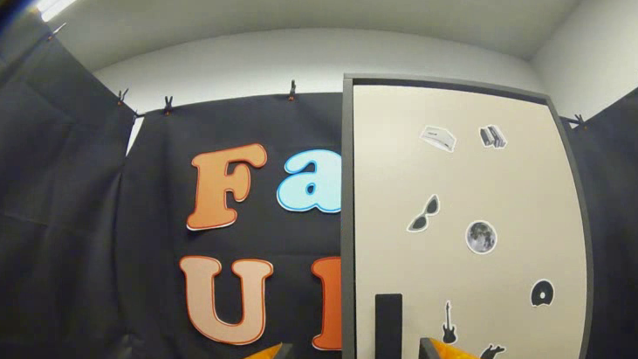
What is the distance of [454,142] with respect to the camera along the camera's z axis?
351 millimetres

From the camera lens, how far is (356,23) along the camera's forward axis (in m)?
1.827

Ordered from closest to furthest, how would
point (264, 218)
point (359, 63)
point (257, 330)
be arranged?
point (257, 330) → point (264, 218) → point (359, 63)

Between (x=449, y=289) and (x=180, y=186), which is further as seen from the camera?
(x=180, y=186)

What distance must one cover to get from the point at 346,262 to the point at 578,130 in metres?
1.419

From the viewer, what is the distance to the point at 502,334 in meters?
0.246

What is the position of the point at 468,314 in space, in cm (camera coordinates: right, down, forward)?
(18.0, 18.3, 26.5)

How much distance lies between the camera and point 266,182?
928 mm

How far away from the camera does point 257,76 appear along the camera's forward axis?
5.230 ft

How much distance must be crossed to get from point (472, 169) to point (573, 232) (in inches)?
8.09

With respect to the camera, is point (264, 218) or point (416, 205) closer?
point (416, 205)

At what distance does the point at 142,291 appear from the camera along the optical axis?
760 mm

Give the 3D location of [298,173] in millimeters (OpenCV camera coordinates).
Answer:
(-67, -24, 930)

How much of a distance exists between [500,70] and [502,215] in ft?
6.770

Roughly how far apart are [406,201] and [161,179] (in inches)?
37.21

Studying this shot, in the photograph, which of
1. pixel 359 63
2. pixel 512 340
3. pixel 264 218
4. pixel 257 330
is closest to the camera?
pixel 512 340

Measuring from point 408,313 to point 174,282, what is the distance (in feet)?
2.737

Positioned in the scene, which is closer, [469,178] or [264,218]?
[469,178]

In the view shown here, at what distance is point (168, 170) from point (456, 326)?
105.8 cm

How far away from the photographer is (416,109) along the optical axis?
0.379 meters

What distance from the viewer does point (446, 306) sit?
0.274m

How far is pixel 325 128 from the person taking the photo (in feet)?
3.356

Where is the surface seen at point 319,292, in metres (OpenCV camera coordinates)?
(-0.006, 0.360, 0.731)
